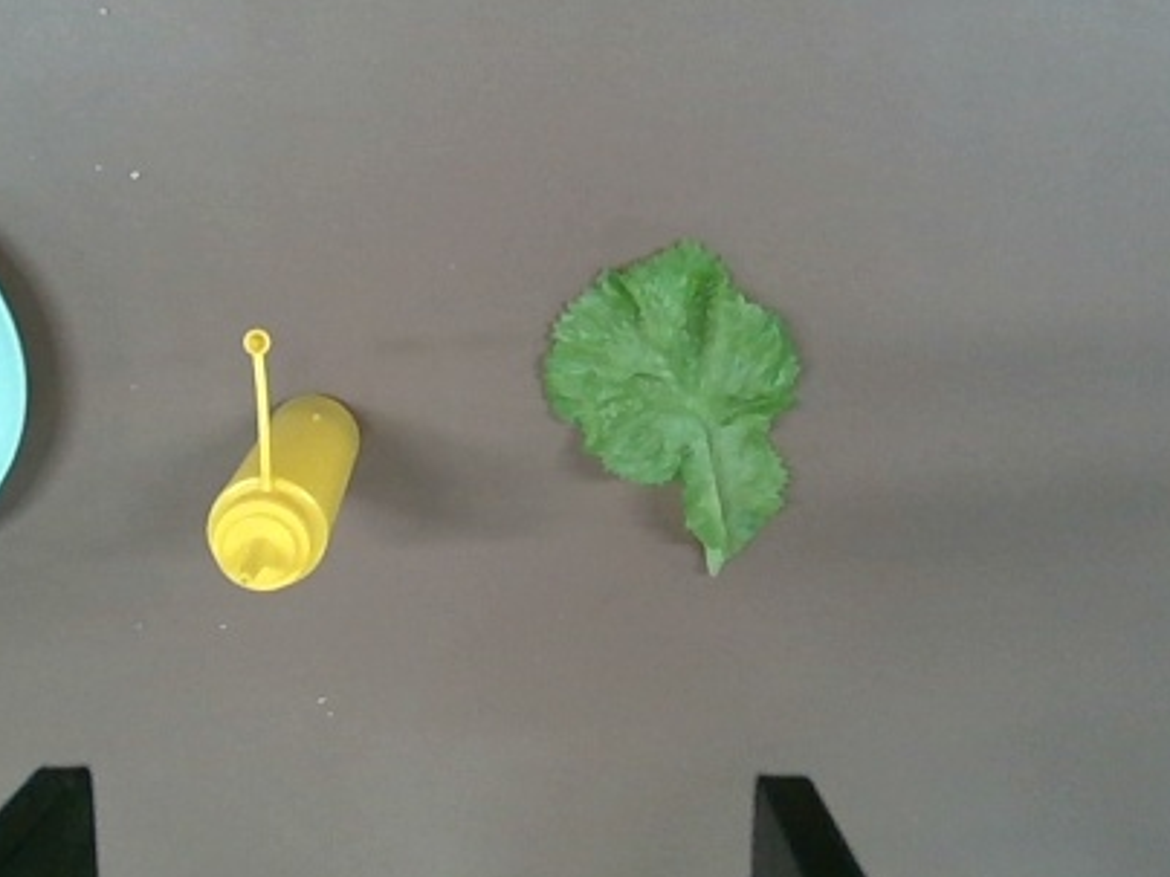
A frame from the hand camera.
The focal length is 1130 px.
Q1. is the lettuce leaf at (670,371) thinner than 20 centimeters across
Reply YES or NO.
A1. YES.

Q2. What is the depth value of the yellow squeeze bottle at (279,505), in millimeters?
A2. About 435 millimeters.

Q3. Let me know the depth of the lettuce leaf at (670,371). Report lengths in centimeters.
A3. About 55.7 centimeters.

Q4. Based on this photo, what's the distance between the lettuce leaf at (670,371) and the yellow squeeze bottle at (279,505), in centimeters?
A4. About 21.6 centimeters.

